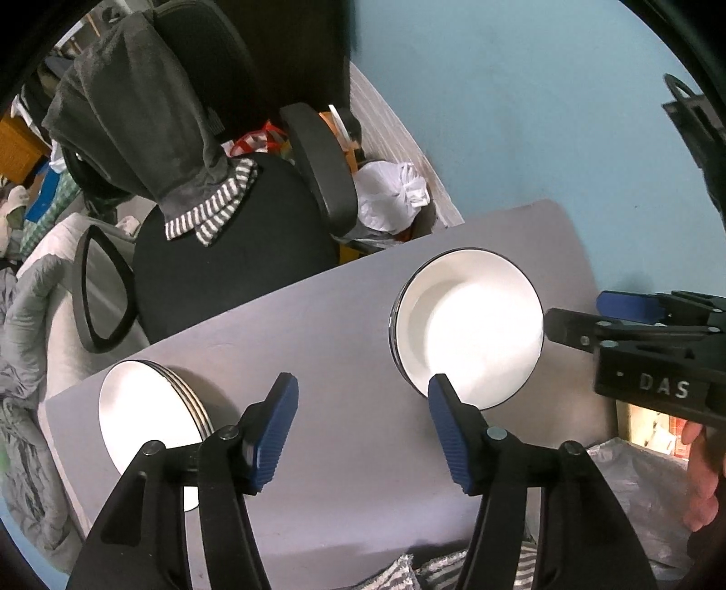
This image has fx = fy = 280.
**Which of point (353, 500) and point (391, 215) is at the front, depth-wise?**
point (353, 500)

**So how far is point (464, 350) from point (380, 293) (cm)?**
around 10.1 centimeters

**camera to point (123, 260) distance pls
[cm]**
around 47.4 centimeters

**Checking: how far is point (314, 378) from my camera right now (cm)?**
around 25.6 centimeters

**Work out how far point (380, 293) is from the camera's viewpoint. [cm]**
around 26.8 centimeters

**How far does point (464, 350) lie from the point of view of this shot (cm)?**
around 20.0 centimeters

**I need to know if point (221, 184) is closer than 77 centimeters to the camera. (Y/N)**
Y

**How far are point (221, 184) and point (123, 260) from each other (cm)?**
around 31.0 centimeters

